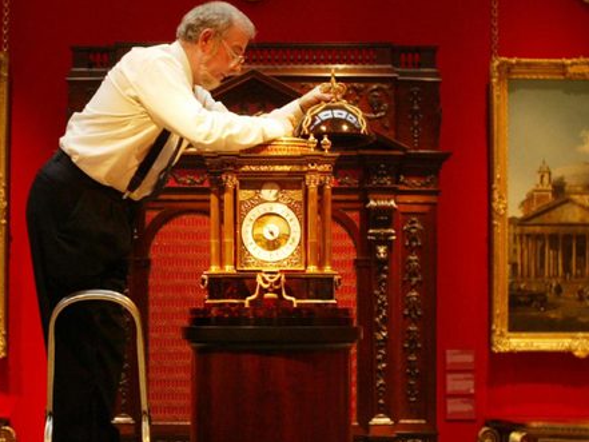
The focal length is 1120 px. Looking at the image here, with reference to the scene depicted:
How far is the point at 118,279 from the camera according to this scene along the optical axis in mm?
3626

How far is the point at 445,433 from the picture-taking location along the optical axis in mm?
6683

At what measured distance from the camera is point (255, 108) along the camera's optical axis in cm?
639

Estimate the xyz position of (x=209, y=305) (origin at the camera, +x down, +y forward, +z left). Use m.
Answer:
(0.28, 3.73, 0.29)

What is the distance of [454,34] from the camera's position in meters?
6.89

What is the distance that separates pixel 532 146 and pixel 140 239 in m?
2.43

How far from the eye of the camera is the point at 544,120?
684 centimetres

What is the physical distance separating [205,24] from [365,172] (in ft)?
9.09

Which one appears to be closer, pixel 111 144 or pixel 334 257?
pixel 111 144

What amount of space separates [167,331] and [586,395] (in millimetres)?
2565

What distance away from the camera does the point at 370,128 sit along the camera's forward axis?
6.39 metres

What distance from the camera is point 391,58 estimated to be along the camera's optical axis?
6.51m

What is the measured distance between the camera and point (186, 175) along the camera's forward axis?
6.28 metres

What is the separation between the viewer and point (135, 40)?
6.72m

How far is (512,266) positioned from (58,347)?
3.88m

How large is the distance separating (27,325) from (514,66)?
3.32 meters

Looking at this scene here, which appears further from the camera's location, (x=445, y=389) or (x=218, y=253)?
(x=445, y=389)

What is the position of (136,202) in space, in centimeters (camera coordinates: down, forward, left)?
(-6, 368, 52)

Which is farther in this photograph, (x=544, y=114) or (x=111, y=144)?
(x=544, y=114)

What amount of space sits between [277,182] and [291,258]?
0.90ft

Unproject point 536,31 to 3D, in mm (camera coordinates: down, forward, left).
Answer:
(-1158, 6934, -1475)
